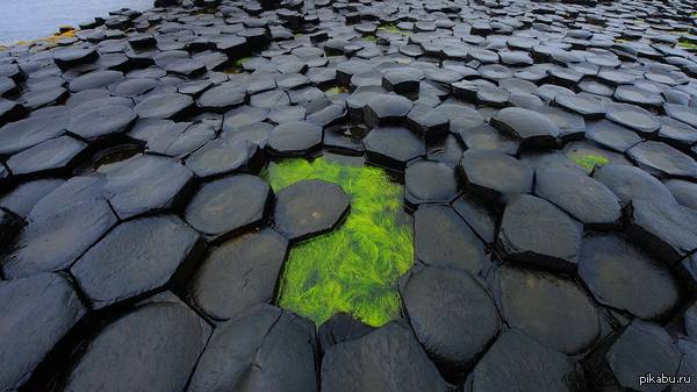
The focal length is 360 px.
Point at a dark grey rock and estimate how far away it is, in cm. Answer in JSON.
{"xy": [239, 275], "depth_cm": 126.7}
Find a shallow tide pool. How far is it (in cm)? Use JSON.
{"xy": [349, 248], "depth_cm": 145.4}
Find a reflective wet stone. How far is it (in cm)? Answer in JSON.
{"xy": [135, 259], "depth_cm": 125.1}
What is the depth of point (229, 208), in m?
1.472
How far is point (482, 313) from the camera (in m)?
1.136
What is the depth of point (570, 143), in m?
1.953
